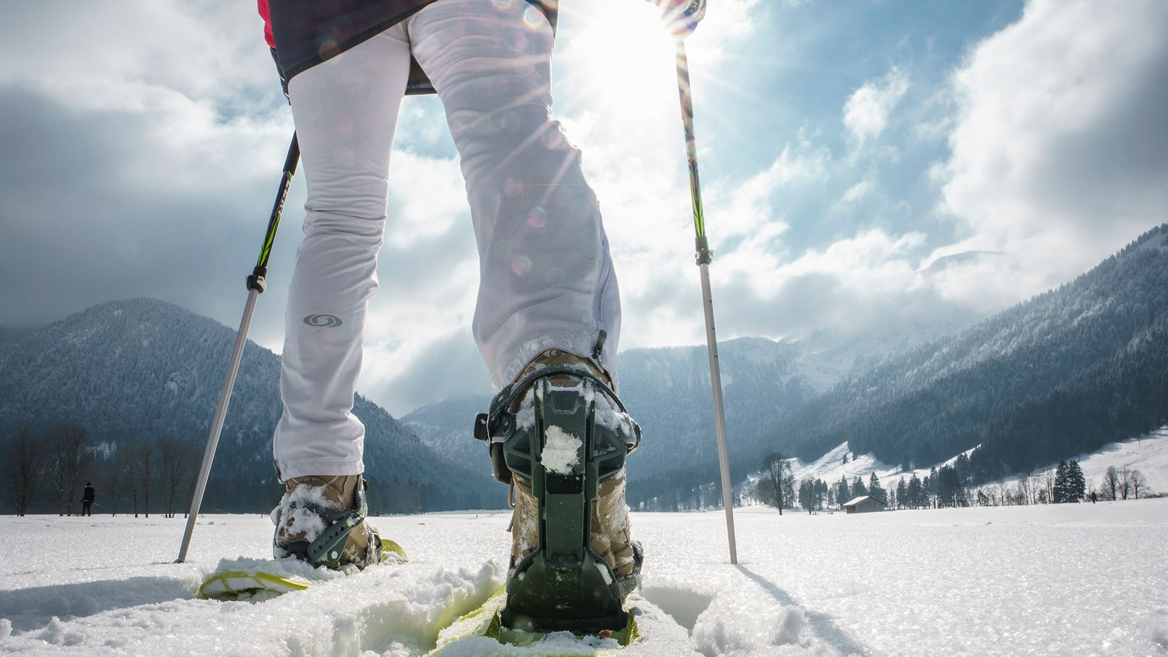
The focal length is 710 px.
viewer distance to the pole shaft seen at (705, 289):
139.9 centimetres.
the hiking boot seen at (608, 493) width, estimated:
11.2 centimetres.
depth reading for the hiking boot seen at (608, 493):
70.9 centimetres.
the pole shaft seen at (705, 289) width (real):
1.4 centimetres.
